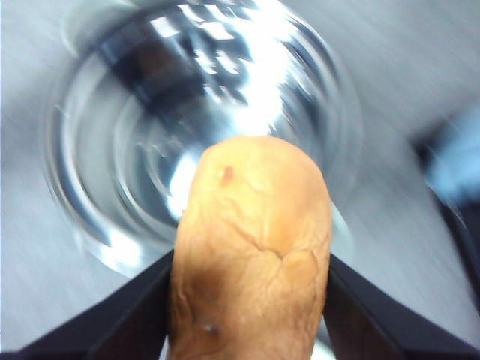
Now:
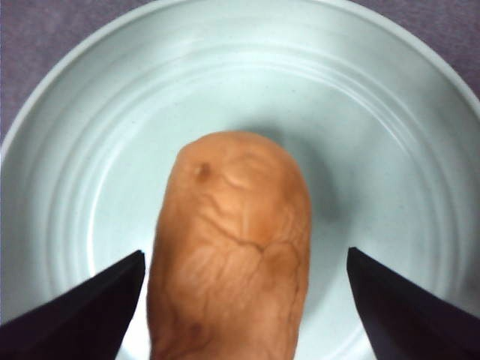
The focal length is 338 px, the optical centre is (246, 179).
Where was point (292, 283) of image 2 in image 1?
moved
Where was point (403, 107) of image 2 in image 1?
out of view
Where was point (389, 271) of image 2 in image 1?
on the gripper
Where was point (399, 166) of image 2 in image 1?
out of view
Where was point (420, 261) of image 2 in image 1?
out of view
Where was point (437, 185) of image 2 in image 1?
out of view
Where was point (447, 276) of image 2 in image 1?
out of view
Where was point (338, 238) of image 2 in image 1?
out of view
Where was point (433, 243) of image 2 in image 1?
out of view
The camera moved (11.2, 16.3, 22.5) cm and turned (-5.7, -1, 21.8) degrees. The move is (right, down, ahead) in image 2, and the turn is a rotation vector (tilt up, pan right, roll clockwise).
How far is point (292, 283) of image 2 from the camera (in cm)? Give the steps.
Match in image 1: it moved, so can't triangulate
Depth ≈ 9.5 cm
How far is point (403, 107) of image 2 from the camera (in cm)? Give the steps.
Match in image 1: out of view, so can't triangulate
Depth ≈ 13.1 cm
